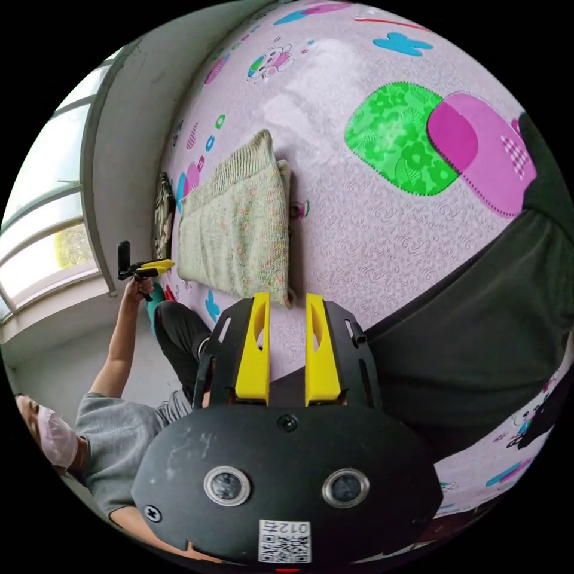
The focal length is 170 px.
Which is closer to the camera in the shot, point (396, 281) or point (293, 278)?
point (396, 281)

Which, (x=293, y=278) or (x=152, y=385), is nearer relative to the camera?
(x=293, y=278)

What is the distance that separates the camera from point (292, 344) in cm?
33.8

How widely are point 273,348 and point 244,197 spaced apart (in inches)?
12.88

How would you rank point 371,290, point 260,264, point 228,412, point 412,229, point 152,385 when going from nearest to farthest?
point 228,412
point 412,229
point 371,290
point 260,264
point 152,385

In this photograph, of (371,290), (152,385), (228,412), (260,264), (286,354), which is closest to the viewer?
(228,412)

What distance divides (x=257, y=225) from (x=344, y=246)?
0.140 metres

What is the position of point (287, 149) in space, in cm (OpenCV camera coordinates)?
(-0.2, -23.8, 22.1)

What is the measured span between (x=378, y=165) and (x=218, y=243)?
0.331 meters

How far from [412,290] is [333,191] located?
0.166 m

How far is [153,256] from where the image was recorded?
51.27 inches

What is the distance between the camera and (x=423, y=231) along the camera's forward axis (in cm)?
14.7

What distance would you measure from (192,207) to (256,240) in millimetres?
319

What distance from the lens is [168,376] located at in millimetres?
1702

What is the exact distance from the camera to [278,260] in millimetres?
246

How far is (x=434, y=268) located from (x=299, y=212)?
0.665 feet

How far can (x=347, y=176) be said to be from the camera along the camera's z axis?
183 mm

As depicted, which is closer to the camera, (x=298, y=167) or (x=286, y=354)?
(x=298, y=167)

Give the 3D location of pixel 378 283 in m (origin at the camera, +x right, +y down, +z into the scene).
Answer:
(0.117, -0.012, 0.200)

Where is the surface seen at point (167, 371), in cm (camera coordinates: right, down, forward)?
(-162.6, 105.5, 174.0)

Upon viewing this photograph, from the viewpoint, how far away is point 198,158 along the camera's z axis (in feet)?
1.338

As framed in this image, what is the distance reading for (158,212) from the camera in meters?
0.750

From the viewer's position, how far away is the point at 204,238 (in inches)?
15.19
